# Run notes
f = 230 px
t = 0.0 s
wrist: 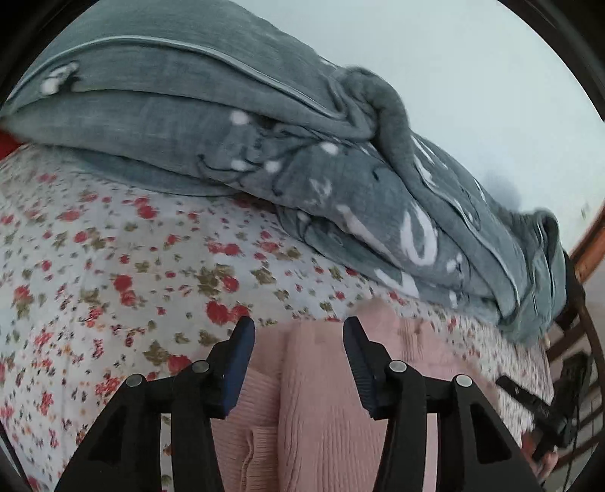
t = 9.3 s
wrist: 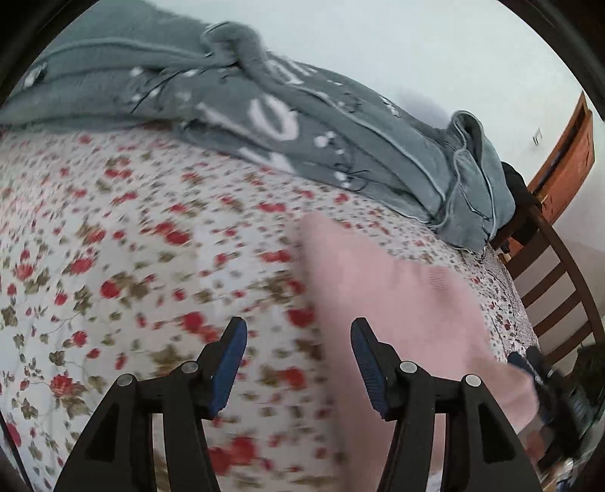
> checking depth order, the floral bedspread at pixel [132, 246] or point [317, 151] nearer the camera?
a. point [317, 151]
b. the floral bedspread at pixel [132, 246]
b
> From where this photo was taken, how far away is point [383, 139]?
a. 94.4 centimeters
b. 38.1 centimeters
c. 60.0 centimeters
b
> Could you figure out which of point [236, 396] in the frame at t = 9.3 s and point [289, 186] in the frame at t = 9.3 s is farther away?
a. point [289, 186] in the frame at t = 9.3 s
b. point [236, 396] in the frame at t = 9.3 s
a
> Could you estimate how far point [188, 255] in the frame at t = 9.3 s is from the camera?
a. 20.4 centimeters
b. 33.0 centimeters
a
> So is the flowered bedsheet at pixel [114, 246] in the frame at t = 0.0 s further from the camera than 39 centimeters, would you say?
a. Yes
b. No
b
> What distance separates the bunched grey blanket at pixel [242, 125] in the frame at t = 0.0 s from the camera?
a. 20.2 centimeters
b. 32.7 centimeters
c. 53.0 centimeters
a
